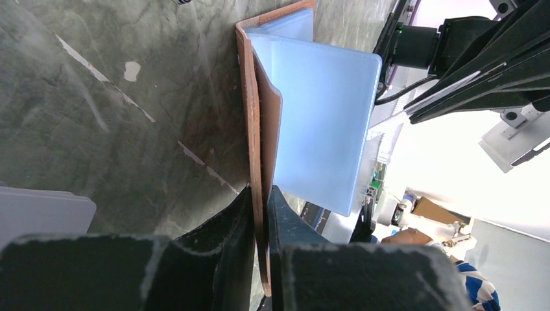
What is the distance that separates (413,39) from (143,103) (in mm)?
438

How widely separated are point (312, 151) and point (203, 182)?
0.200 ft

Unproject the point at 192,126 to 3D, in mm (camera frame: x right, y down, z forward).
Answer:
(-39, -14, 132)

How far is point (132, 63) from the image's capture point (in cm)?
9.7

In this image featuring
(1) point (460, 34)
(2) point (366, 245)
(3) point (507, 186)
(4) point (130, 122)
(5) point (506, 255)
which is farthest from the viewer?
(5) point (506, 255)

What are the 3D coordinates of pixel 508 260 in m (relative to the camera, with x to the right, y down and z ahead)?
(1.855, 0.822, 2.196)

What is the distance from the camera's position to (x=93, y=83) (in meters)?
0.088

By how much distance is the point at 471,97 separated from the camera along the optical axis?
0.140 m

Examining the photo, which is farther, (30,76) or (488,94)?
(488,94)

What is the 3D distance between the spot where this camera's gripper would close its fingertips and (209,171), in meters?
0.031

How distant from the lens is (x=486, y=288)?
2.984 feet

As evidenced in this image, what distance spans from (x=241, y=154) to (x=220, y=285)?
0.418 feet

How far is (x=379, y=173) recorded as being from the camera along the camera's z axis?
94.2 centimetres

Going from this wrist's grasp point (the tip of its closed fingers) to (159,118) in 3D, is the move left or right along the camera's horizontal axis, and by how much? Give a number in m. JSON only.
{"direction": "left", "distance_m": 0.041}

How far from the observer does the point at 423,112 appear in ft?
0.499

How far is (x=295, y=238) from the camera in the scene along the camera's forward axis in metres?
0.078

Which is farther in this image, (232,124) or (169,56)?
(232,124)

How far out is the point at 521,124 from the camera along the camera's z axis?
29.96 inches

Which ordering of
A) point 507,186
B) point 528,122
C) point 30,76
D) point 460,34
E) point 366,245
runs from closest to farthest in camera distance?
point 366,245 < point 30,76 < point 460,34 < point 528,122 < point 507,186

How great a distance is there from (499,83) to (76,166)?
0.595ft

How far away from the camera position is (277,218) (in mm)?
95

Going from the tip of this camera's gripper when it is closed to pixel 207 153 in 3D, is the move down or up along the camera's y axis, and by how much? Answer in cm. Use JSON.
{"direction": "up", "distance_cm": 1.9}

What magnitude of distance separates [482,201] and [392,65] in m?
2.127

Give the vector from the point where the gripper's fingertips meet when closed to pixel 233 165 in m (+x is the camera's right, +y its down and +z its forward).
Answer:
(-0.019, -0.012, 0.022)

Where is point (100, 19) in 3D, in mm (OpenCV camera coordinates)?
(-53, -42, 84)

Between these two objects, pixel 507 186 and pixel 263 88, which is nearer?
pixel 263 88

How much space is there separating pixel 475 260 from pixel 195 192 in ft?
9.245
